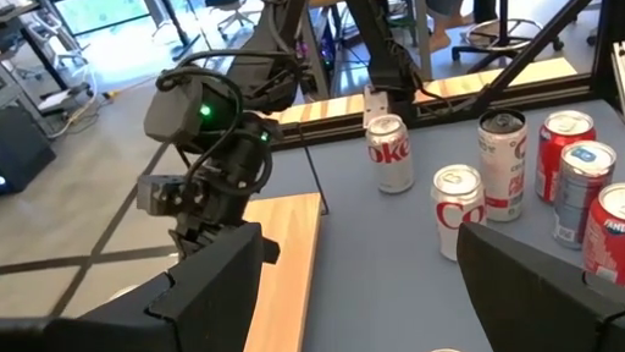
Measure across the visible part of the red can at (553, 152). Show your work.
Physical size ≈ 10.9 cm
Opposite edges: (535, 180), (581, 113)
Size in the image = √((581 - 535)² + (180 - 113)²) = 81 px
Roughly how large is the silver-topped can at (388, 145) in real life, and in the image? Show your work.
Physical size ≈ 13.1 cm
Opposite edges: (384, 115), (395, 192)
Size in the image = √((395 - 384)² + (192 - 115)²) = 78 px
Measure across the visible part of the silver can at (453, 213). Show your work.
Physical size ≈ 6.2 cm
Opposite edges: (434, 216), (485, 208)
Size in the image = √((485 - 434)² + (216 - 208)²) = 52 px
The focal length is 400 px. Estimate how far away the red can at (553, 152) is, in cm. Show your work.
Depth = focal length · physical size / size in the image = 400 · 10.9 / 81 = 53.8 cm
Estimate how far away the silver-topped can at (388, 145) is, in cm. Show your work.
Depth = focal length · physical size / size in the image = 400 · 13.1 / 78 = 67.2 cm
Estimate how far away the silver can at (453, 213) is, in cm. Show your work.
Depth = focal length · physical size / size in the image = 400 · 6.2 / 52 = 47.7 cm
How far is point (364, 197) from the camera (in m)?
0.692
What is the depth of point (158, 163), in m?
2.544
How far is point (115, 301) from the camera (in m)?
0.064
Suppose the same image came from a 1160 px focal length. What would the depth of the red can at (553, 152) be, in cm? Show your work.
Depth = focal length · physical size / size in the image = 1160 · 10.9 / 81 = 156.1 cm
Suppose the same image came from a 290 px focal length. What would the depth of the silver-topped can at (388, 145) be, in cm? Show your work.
Depth = focal length · physical size / size in the image = 290 · 13.1 / 78 = 48.7 cm
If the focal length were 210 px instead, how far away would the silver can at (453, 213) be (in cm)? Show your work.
Depth = focal length · physical size / size in the image = 210 · 6.2 / 52 = 25.0 cm
